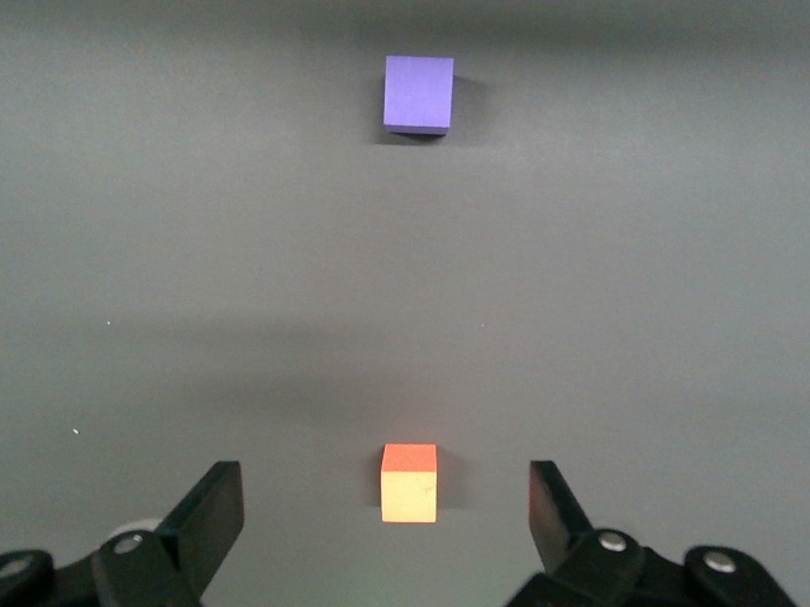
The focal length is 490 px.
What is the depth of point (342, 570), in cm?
63.2
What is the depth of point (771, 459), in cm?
57.7
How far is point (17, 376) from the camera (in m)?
0.59
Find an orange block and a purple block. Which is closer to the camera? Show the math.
Orange block: at (409, 464), depth: about 55.0 cm
Purple block: at (418, 81), depth: about 45.0 cm
Compare the depths: 45.0 < 55.0
Answer: purple block
